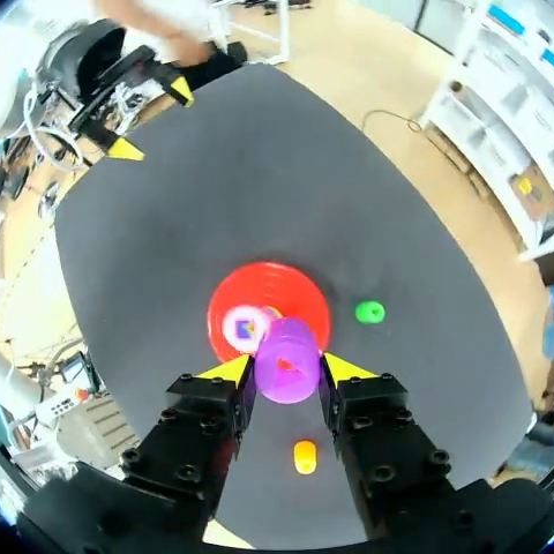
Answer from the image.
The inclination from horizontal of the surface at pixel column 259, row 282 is 4 degrees.
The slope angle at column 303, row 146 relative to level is 0 degrees.
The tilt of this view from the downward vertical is 10 degrees.
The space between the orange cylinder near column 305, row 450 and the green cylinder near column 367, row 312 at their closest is 19.7 cm.
